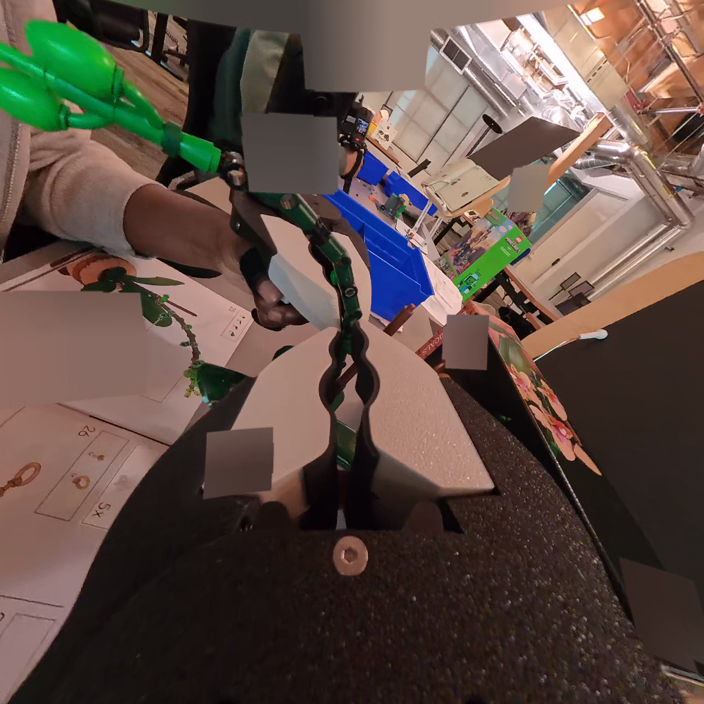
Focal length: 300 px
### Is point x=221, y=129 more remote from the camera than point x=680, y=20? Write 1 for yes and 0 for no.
0

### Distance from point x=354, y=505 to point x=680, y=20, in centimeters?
572

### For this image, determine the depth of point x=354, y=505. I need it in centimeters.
25

